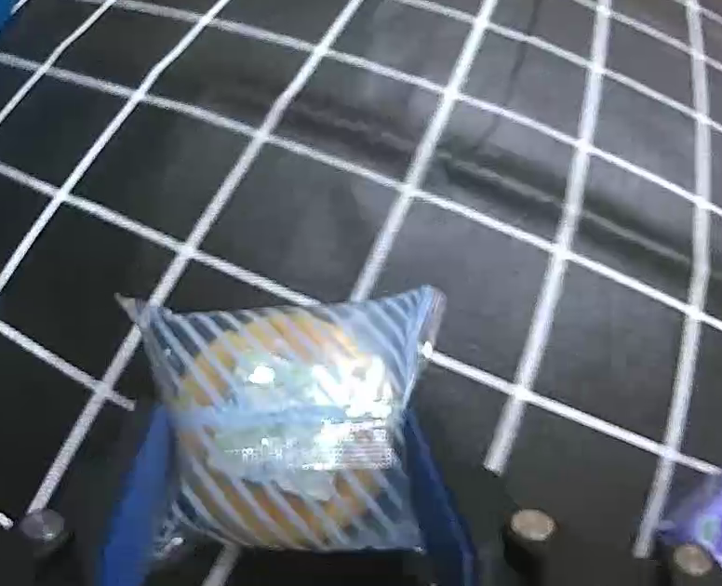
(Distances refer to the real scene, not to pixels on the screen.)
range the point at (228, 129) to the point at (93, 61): 3 in
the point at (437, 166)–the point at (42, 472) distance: 6 in
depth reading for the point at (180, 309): 6 in
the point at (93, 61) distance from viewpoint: 8 in
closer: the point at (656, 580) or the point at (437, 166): the point at (656, 580)
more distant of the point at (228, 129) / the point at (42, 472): the point at (228, 129)
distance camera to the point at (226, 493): 4 in
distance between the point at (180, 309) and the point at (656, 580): 5 in
